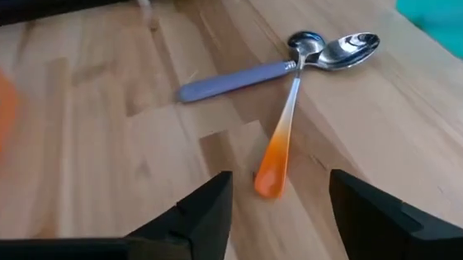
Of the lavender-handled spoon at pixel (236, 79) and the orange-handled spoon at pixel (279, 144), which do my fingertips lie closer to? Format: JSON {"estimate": "orange-handled spoon"}
